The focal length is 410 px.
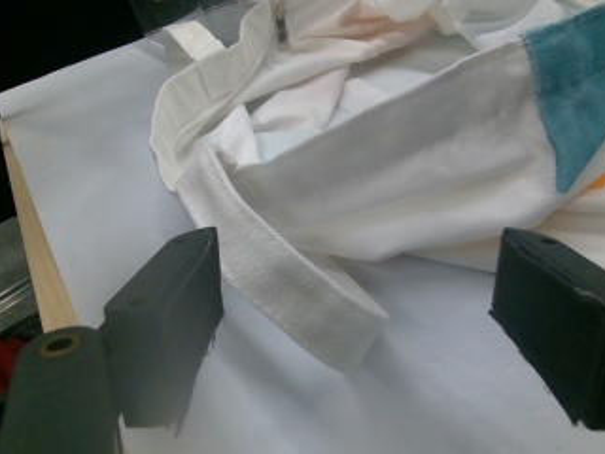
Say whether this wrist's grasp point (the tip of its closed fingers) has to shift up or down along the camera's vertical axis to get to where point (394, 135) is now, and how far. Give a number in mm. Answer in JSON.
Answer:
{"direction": "up", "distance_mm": 40}

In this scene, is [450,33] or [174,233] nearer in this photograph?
[174,233]

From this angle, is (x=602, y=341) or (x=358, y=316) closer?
(x=602, y=341)

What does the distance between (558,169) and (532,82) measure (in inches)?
1.33

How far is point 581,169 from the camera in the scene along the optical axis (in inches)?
5.80

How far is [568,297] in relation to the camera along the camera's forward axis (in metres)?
0.071

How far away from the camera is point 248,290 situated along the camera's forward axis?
0.130 m

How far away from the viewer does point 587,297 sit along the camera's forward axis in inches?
2.63

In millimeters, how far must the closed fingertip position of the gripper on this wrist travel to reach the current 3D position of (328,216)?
61

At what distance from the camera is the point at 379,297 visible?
17.9 centimetres

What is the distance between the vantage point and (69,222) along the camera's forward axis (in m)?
0.279

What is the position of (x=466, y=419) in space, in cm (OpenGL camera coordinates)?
(5.5, -6.4, -13.5)

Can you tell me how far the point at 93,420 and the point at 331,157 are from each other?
0.122 meters

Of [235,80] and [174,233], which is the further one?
[235,80]

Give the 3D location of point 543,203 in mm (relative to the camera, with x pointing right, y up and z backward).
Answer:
(91, 9, -150)

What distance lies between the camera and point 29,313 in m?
1.161

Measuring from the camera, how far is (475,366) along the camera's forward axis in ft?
0.483

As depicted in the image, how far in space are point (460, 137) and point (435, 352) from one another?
82 mm

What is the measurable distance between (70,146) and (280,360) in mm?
302

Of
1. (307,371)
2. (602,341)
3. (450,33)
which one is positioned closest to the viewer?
(602,341)

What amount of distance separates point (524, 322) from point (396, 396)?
0.245 ft

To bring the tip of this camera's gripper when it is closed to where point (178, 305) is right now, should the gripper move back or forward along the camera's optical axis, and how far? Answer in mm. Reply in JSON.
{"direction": "back", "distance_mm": 38}

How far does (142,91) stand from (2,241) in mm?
1351

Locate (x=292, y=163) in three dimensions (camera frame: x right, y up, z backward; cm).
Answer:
(-0.4, 2.4, -15.6)

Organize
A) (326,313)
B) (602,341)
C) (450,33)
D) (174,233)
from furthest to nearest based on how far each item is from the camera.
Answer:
(450,33) > (174,233) > (326,313) > (602,341)

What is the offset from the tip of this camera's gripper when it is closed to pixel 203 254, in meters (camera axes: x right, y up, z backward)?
(-0.035, 0.001, 0.025)

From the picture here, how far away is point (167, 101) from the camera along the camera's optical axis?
0.886 feet
